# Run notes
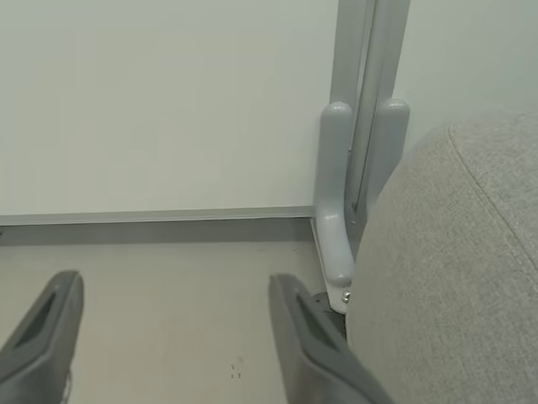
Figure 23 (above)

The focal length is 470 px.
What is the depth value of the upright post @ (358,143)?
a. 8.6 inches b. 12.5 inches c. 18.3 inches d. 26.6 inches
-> d. 26.6 inches
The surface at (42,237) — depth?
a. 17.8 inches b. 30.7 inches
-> b. 30.7 inches
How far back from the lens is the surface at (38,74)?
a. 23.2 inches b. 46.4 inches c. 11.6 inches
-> a. 23.2 inches
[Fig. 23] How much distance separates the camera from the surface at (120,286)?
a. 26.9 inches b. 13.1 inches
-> a. 26.9 inches
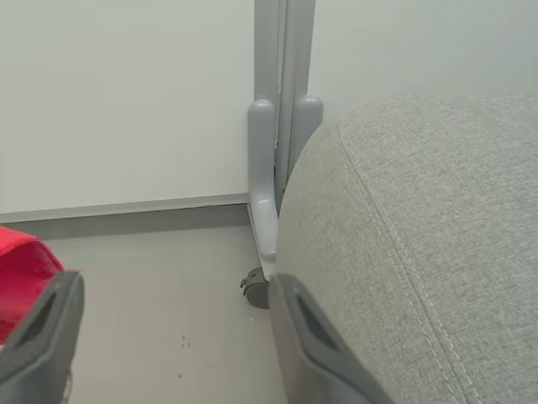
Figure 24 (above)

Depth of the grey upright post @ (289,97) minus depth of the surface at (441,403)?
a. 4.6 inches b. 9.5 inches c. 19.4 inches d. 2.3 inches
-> c. 19.4 inches
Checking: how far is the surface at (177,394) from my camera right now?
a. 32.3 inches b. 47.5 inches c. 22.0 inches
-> c. 22.0 inches
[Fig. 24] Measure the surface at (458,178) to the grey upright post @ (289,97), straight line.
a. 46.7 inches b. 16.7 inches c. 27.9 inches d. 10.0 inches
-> b. 16.7 inches
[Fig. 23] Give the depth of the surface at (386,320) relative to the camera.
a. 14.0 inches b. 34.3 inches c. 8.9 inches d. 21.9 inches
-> a. 14.0 inches
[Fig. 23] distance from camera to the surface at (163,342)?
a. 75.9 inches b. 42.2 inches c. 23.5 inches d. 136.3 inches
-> c. 23.5 inches
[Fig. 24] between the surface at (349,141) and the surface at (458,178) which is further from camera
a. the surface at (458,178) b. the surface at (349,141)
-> b. the surface at (349,141)
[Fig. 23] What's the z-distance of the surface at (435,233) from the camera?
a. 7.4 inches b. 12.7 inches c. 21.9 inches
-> b. 12.7 inches
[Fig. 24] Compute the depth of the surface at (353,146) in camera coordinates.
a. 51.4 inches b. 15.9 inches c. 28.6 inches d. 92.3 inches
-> b. 15.9 inches
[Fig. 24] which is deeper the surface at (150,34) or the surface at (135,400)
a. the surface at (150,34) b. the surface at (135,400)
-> a. the surface at (150,34)
